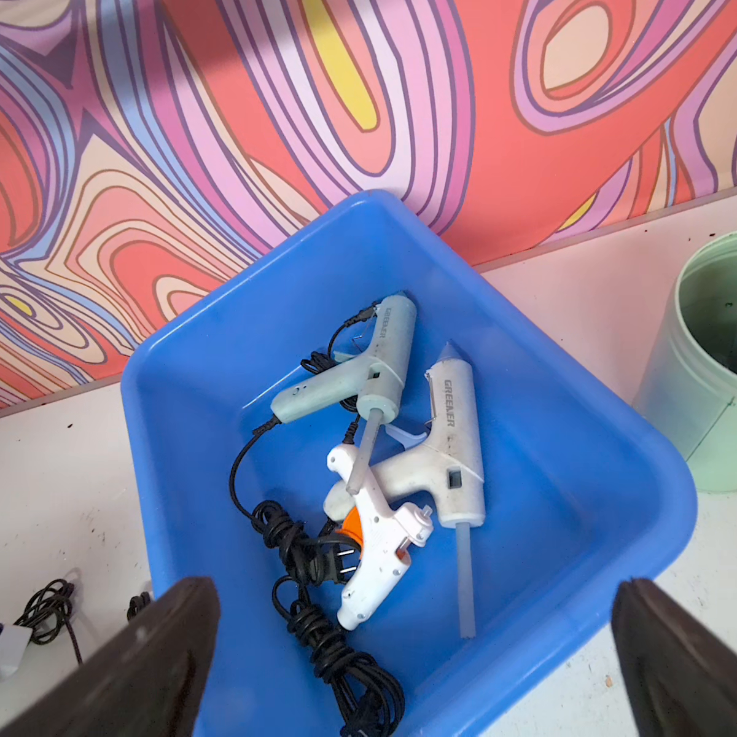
Q1. Would a rightward motion of the gripper carry it away from the blue storage box near column 554, row 447? Return a boolean.
A1. false

Q2. When the blue storage box near column 554, row 447 is moved to the orange trigger near column 352, row 526, does it go right or left in the photo?
A2. left

